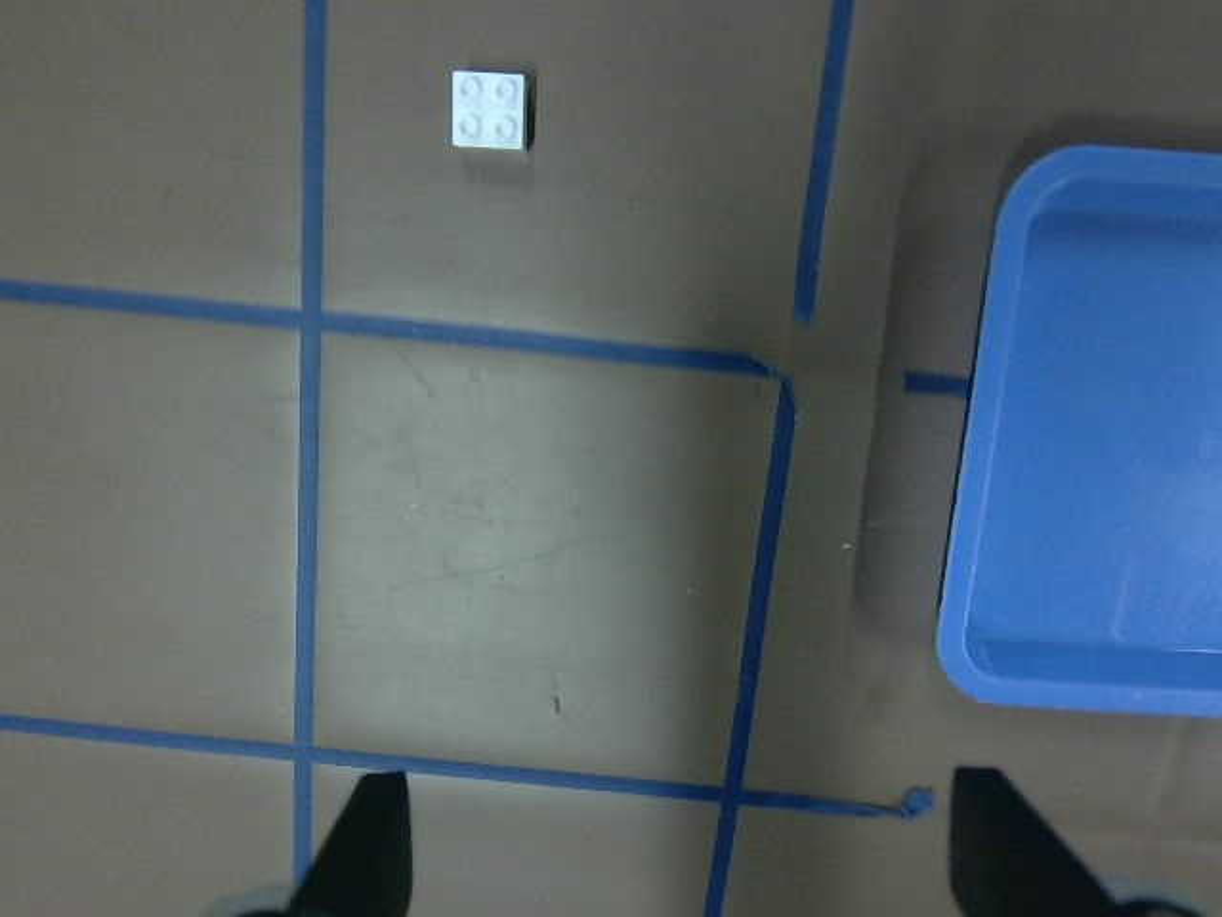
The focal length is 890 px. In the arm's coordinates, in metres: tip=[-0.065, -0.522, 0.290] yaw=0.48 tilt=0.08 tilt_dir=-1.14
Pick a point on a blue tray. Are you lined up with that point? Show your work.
Blue tray: at (1083, 562)
Spot straight below the gripper: (645, 463)
Error right in the image ≈ 0.229 m
Error up in the image ≈ -0.058 m
Image right, in the arm's axes = (cos(yaw), sin(yaw)) = (cos(0.48), sin(0.48)) = (0.887, 0.462)
Image up, in the arm's axes = (-sin(yaw), cos(yaw)) = (-0.462, 0.887)
Move = error right × image right + error up × image up = 0.229 × (0.887, 0.462) + (-0.058) × (-0.462, 0.887) = (0.230, 0.054) m
Target = tip + move = (-0.065, -0.522) + (0.230, 0.054) = (0.165, -0.468) m
Length of the move = √(0.230² + 0.054²) = 0.236 m
Lined up (within 0.02 m)? 0.236 ≥ 0.02, so no
